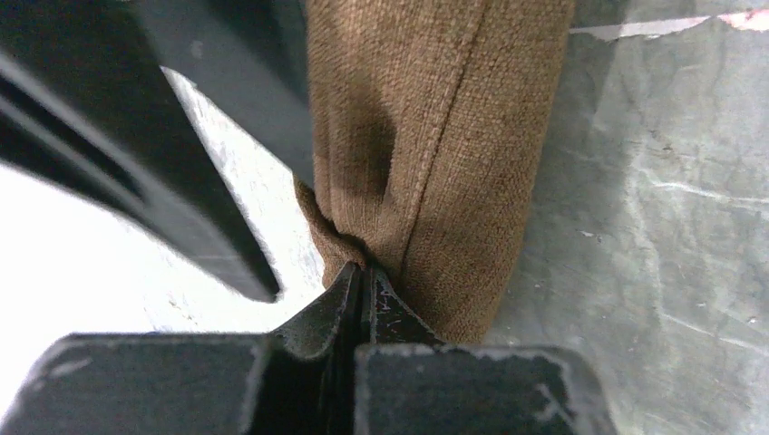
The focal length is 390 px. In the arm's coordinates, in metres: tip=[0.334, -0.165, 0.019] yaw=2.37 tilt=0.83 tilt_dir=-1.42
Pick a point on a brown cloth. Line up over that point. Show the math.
Brown cloth: pixel (433, 70)
Spot straight below the gripper: (386, 254)
Offset right in the picture ≈ 0.041 m
Offset up in the picture ≈ 0.073 m
Picture right, in the arm's axes = (cos(yaw), sin(yaw)) = (cos(2.37), sin(2.37)) = (-0.717, 0.697)
Picture up, in the arm's axes = (-sin(yaw), cos(yaw)) = (-0.697, -0.717)
Move = offset right · picture right + offset up · picture up = 0.041 · (-0.717, 0.697) + 0.073 · (-0.697, -0.717) = (-0.080, -0.024) m
Goal = tip + move = (0.334, -0.165) + (-0.080, -0.024) = (0.254, -0.189) m
Distance to move = √((-0.080)² + (-0.024)²) = 0.084 m
Lined up already (within 0.02 m)? 0.084 ≥ 0.02, so no
